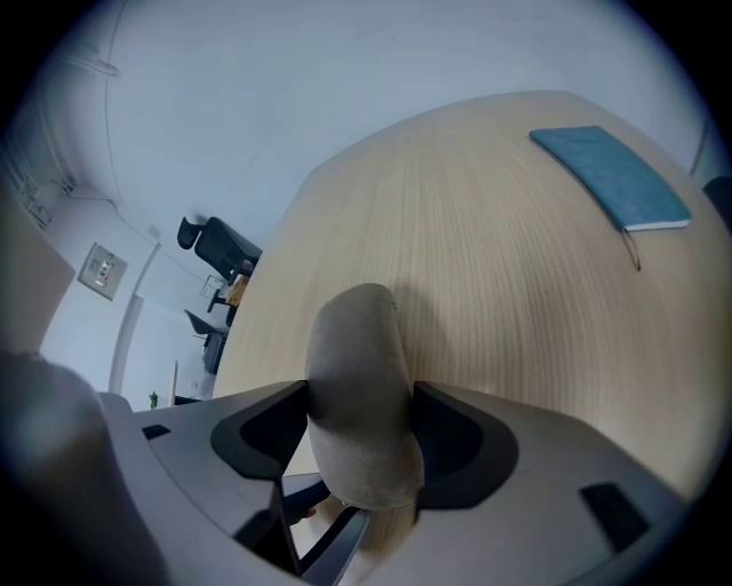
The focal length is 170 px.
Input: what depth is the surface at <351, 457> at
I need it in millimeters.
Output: 71 mm.
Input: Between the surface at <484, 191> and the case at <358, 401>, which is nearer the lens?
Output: The case at <358, 401>.
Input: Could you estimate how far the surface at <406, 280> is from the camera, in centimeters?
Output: 17.0 cm.
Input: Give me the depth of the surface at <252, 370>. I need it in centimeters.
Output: 26.2 cm.
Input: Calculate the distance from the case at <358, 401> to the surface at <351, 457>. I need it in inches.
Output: 1.2 in.
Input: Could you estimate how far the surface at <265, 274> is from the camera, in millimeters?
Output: 394 mm.
